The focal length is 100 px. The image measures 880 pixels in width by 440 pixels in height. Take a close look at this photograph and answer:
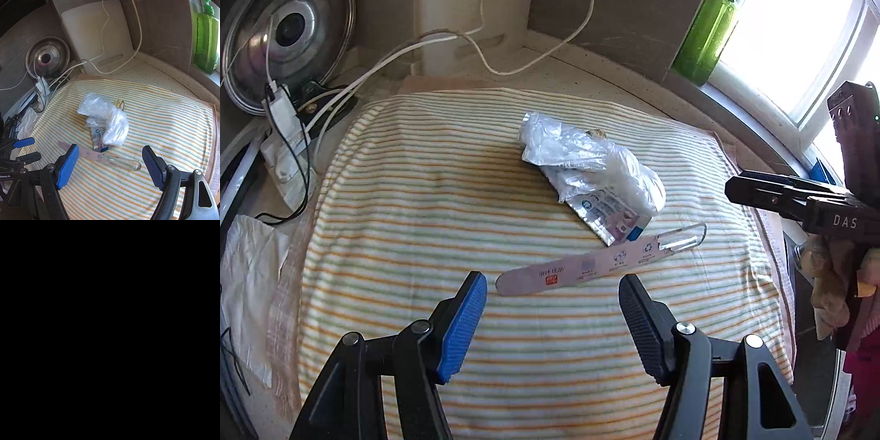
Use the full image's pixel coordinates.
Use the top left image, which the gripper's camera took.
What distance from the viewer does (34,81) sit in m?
0.40

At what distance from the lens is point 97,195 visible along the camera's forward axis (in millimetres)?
156

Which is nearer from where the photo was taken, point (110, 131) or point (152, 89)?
point (110, 131)

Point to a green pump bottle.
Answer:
(207, 39)

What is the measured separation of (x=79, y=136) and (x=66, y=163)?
20.3 cm

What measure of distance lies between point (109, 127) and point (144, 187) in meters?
0.14

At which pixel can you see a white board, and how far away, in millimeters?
[97,37], 392 millimeters

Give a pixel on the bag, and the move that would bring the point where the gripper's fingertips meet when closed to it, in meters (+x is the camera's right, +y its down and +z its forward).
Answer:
(105, 116), offset (-0.011, -0.029, 0.122)

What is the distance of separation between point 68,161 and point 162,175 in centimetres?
7.8

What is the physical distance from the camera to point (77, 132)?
282mm

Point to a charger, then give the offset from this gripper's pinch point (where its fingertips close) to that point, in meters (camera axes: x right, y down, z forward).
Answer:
[41,84], offset (-0.335, -0.174, 0.295)

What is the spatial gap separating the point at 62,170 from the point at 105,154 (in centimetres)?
16.4

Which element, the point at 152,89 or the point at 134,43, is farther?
the point at 134,43

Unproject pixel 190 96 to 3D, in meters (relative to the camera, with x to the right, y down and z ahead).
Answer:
(0.283, -0.055, 0.284)

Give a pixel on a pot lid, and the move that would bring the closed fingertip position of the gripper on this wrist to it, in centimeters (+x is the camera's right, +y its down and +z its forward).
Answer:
(48,59), offset (-37.7, -36.3, 37.9)

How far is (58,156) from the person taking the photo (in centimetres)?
24.3

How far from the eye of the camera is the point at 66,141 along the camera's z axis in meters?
0.27

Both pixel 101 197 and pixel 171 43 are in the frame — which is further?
pixel 171 43

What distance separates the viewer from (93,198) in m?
0.15

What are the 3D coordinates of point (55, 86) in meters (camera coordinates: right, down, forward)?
(-0.310, -0.138, 0.526)

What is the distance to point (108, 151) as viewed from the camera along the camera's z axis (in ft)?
0.72

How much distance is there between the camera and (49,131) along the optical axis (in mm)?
314
